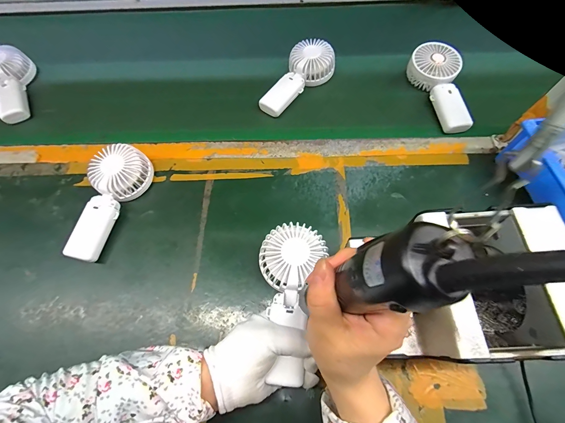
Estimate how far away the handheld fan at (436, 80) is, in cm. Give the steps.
Edge pixels: (431, 41), (447, 134)
True span ≈ 17.1 cm
Apparent span = √((447 - 431)² + (134 - 41)²) = 94 px
Focal length ≈ 280 px
Distance = focal length · true span / apparent span = 280 · 17.1 / 94 = 50.9 cm
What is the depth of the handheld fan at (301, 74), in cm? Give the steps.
Edge pixels: (325, 40), (276, 117)
True span ≈ 17.5 cm
Apparent span = √((325 - 276)² + (117 - 40)²) = 91 px
Distance = focal length · true span / apparent span = 280 · 17.5 / 91 = 53.8 cm
